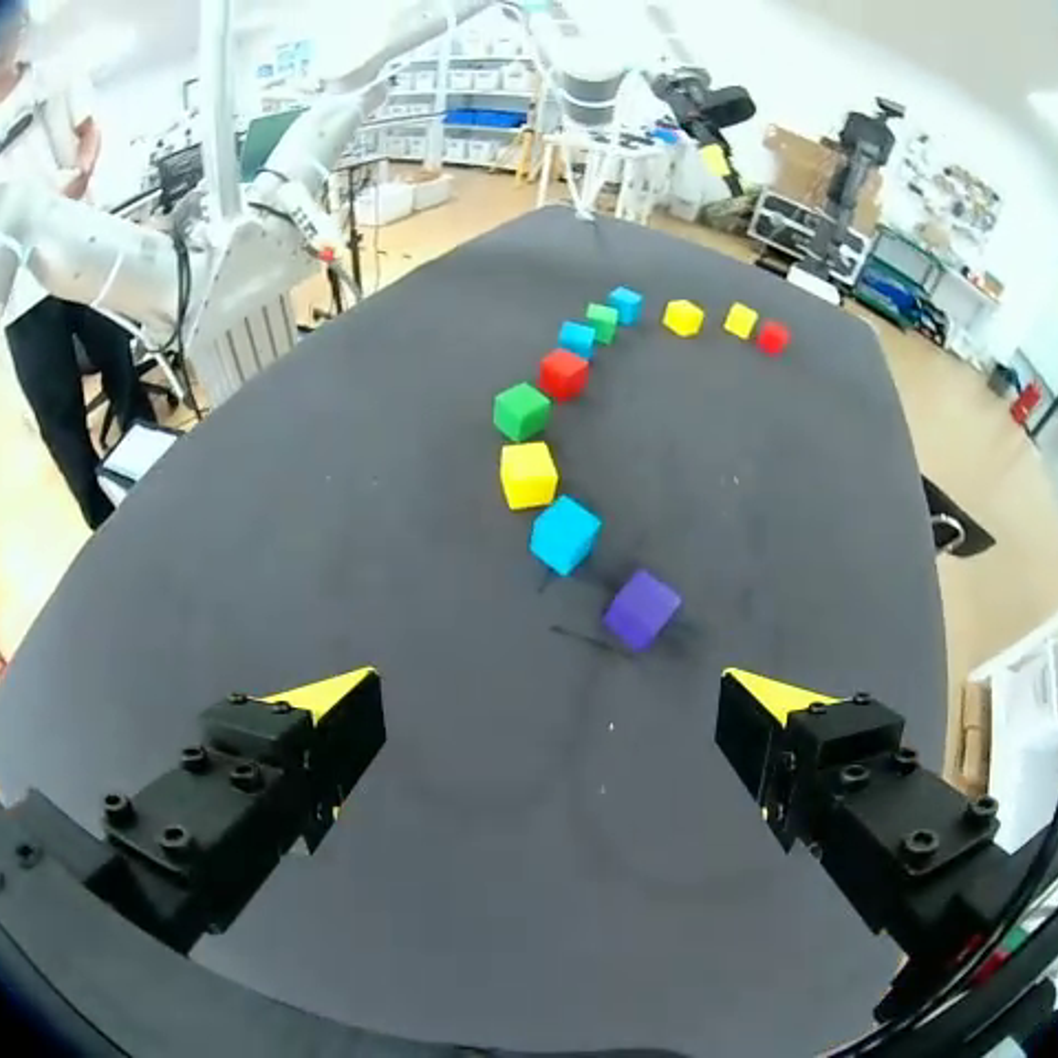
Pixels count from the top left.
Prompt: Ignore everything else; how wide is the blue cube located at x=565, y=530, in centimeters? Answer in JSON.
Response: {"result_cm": 4.2}

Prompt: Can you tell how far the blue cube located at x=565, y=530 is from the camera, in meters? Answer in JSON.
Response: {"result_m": 0.274}

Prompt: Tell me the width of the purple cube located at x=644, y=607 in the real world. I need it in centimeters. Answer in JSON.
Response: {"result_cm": 3.9}

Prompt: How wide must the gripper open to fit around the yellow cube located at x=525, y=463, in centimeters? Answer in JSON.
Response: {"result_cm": 3.6}

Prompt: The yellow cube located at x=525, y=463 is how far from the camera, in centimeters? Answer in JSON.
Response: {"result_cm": 30.0}

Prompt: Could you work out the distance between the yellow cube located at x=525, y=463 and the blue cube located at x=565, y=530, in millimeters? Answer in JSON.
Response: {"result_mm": 55}

